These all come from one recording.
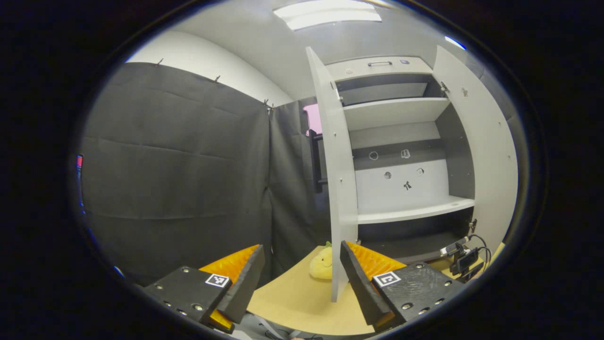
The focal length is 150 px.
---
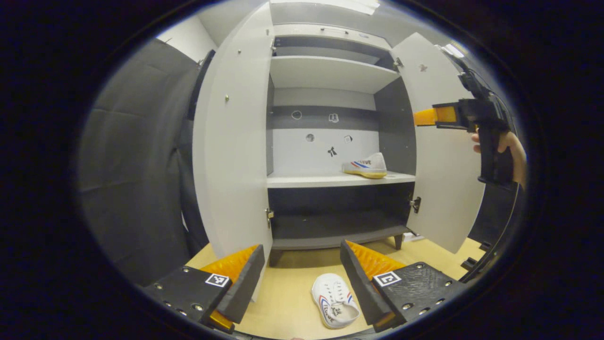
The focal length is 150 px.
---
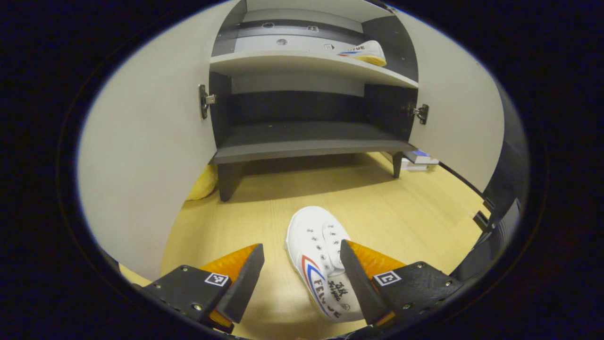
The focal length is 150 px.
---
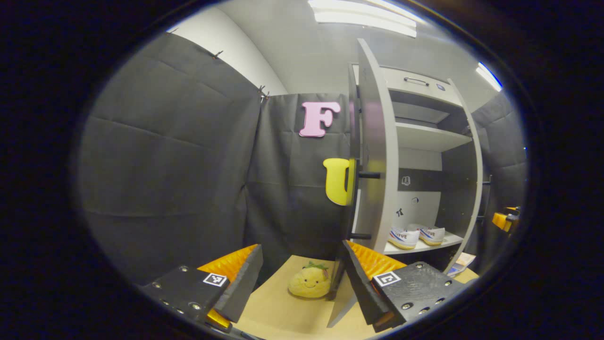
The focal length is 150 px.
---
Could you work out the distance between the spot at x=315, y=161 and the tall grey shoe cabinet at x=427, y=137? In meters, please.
Approx. 0.72m
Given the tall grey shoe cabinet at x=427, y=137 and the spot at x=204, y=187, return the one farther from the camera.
The spot at x=204, y=187
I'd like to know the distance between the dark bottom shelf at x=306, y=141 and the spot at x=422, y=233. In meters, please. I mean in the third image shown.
Approx. 0.33m
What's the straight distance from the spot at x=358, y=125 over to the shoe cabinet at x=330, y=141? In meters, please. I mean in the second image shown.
Approx. 0.17m
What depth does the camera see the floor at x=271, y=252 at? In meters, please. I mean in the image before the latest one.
Approx. 0.20m
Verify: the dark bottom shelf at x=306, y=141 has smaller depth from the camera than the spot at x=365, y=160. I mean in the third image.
Yep
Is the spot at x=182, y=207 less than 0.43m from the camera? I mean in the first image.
Nope
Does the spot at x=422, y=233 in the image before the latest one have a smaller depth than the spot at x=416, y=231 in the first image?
Yep
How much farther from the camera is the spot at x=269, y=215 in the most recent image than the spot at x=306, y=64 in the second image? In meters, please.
0.60m
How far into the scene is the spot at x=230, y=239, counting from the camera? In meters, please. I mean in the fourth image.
Approx. 0.85m
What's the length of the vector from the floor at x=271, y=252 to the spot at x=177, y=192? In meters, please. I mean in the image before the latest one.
Approx. 0.17m
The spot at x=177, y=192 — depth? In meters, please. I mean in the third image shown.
Approx. 0.11m
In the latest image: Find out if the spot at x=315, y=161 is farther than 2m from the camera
Nope
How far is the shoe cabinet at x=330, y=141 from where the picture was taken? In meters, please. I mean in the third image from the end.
Approx. 0.67m
